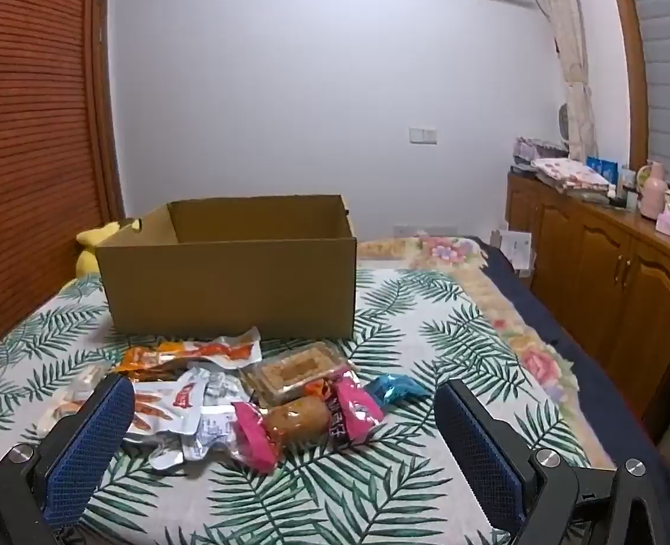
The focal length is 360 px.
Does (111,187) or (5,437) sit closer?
(5,437)

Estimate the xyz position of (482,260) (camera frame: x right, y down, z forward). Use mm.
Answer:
(591, -46, 1365)

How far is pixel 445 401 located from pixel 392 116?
7.049 ft

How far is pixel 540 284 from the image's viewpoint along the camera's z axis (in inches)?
70.86

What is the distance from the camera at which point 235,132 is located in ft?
6.578

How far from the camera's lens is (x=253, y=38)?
177.5 centimetres

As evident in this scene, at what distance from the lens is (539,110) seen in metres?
1.954

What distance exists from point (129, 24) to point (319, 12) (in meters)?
1.230

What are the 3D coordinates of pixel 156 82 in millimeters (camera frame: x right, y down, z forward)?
(-1080, -1209, 1837)

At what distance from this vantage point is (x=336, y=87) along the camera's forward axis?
1.927 m

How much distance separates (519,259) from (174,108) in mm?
2265

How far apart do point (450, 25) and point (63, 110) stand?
6.893 ft

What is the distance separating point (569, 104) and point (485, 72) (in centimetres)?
57.8

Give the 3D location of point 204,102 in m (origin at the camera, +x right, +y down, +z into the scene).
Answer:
(-0.764, -1.039, 1.919)

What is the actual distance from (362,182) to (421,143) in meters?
0.444

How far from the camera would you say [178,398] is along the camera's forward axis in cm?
28.1

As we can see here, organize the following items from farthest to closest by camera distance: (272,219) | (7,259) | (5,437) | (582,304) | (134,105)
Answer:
(134,105)
(582,304)
(7,259)
(272,219)
(5,437)

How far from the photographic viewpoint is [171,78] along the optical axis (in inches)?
72.40

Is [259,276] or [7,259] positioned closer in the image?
[259,276]

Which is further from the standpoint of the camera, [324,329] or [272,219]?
[272,219]

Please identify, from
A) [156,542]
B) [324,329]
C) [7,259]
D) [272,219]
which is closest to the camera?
[156,542]

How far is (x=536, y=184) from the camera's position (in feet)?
5.829

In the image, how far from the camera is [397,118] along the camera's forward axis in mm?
2007
